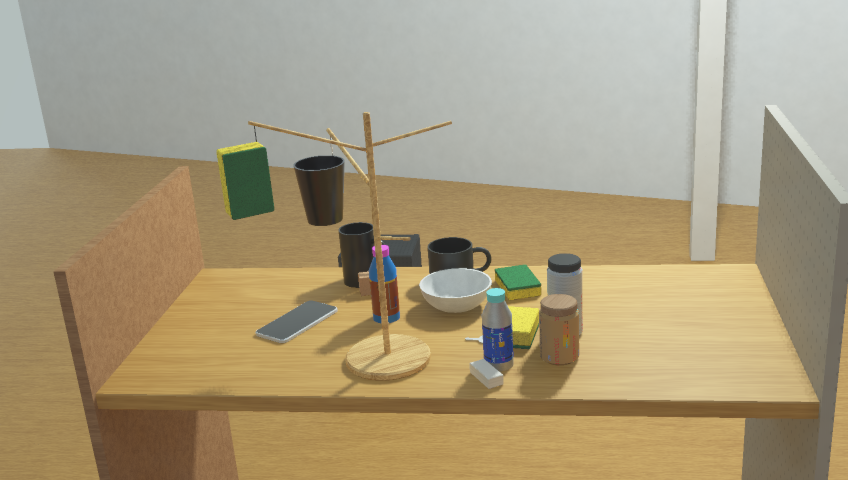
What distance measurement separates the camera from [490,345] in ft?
5.284

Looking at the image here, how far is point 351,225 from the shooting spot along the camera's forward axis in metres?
2.001

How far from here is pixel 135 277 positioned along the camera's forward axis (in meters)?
1.801

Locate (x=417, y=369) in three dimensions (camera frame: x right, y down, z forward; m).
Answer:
(-0.011, 0.216, 1.634)

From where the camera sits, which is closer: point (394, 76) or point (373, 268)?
point (373, 268)

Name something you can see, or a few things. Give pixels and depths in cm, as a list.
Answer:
- mug [454, 254]: 191.1 cm
- jar [559, 329]: 159.8 cm

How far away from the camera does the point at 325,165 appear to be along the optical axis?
1713 millimetres

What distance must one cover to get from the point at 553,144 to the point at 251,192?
382.6 centimetres

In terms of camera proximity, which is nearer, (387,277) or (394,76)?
(387,277)

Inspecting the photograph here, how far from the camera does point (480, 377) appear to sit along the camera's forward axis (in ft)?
5.219

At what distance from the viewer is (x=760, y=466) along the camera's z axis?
1.941 metres

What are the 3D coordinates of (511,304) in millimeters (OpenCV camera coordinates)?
(166, 123, 1860)

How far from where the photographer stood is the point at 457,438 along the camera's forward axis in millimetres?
3061

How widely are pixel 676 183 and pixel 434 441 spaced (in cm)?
241.2

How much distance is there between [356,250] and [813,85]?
127.89 inches

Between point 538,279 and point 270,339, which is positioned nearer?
point 270,339

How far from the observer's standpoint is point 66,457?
3.108 metres

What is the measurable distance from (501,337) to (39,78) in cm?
576.0
